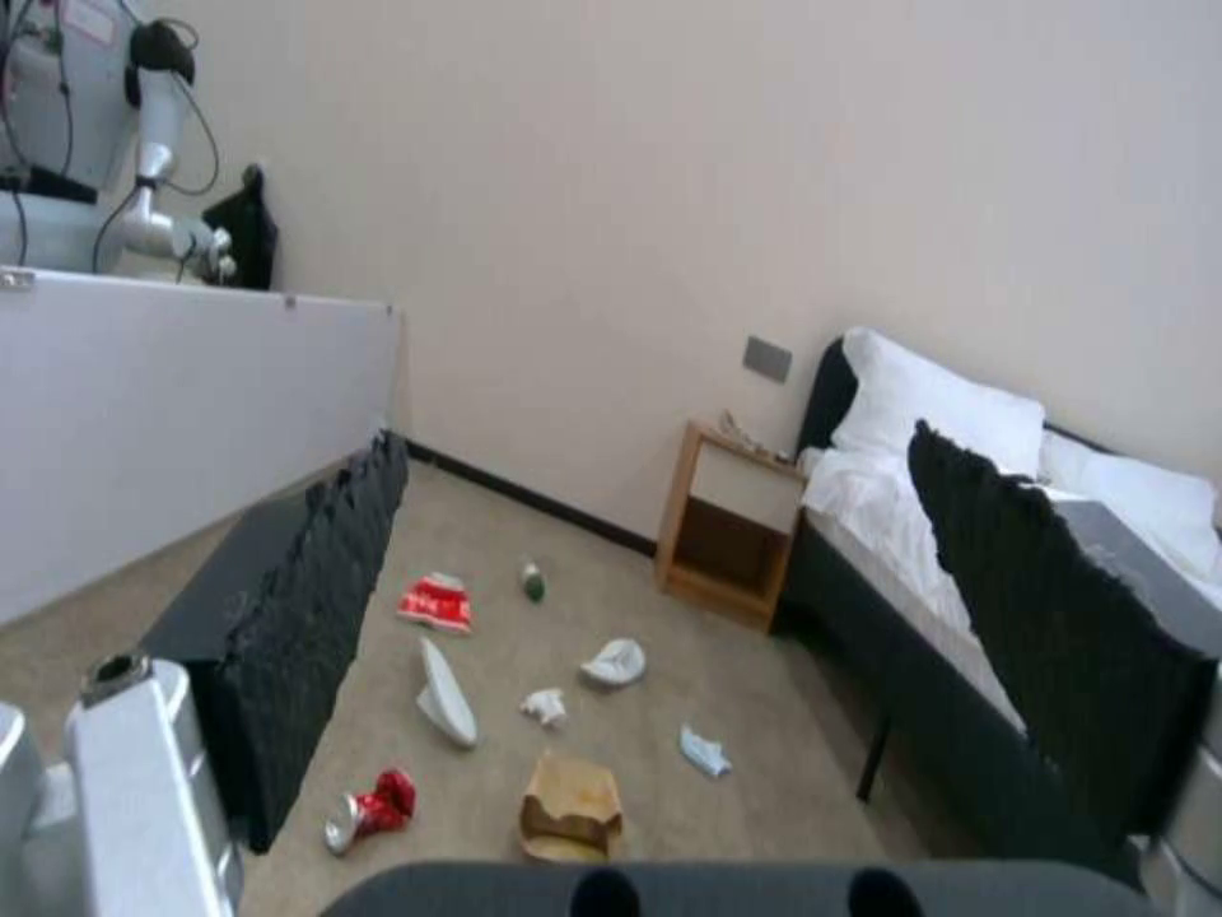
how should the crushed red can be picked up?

grip it gently around the middle and watch for sharp edges or leftover liquid.

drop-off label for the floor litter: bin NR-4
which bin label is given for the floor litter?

bin NR-4

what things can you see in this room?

bed, pillows, nightstand, robot arm, litter on the floor

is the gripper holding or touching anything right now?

no, the jaws look open and empty.

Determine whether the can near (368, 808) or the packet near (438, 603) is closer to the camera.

The can is in front.

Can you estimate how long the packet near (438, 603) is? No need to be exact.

148 millimeters end to end.

